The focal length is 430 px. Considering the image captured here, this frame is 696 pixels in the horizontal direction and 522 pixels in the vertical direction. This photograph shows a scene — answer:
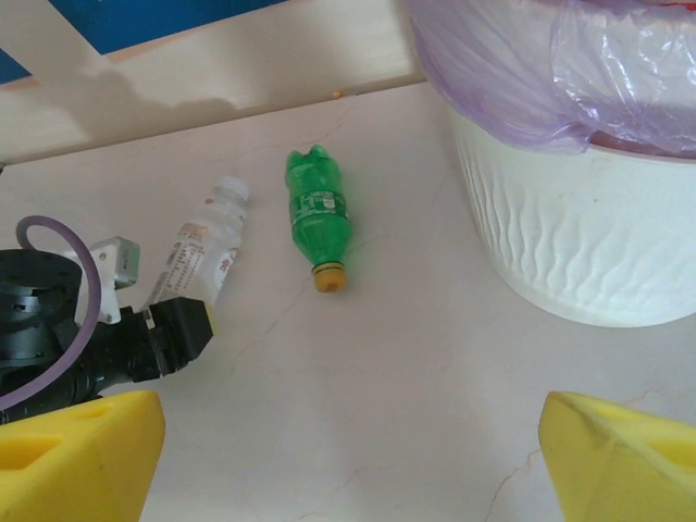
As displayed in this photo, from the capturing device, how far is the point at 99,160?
2.208ft

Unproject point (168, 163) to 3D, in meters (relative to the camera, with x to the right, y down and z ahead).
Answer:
(-0.257, -0.141, 0.615)

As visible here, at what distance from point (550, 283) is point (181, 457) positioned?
14.73 inches

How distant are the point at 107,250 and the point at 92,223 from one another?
297mm

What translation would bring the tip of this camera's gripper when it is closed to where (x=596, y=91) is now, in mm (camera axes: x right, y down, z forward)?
(73, -84, 32)

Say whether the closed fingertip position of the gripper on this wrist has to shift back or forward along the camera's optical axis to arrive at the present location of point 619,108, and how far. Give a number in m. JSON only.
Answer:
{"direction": "forward", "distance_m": 0.033}

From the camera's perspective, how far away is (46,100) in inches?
24.70

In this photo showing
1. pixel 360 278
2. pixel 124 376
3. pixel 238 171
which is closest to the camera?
pixel 124 376

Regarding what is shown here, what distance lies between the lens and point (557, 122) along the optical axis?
14.6 cm

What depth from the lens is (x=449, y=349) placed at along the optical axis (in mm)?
381

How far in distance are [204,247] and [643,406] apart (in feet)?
1.354

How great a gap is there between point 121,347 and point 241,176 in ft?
0.915

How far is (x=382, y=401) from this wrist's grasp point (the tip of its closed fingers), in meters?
0.303

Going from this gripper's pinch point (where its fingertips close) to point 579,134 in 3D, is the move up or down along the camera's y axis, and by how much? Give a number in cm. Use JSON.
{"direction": "up", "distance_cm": 7.7}

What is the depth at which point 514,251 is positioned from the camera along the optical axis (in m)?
0.298

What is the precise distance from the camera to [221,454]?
0.406 m

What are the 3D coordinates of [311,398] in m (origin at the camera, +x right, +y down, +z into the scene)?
(-0.032, 0.130, 0.402)

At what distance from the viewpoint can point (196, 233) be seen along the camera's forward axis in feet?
1.484

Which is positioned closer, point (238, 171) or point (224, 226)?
point (224, 226)

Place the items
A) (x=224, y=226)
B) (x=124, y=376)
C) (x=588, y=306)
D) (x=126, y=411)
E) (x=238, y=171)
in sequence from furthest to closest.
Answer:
(x=238, y=171) → (x=224, y=226) → (x=124, y=376) → (x=588, y=306) → (x=126, y=411)

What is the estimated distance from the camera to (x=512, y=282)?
0.366m

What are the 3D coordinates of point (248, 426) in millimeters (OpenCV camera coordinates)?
(-93, 159, 409)

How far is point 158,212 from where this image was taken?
57.8 centimetres

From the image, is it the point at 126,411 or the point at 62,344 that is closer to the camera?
the point at 126,411

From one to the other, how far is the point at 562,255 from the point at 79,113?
70.2cm

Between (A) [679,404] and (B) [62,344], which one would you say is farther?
(A) [679,404]

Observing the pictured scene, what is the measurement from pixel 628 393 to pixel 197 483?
382 mm
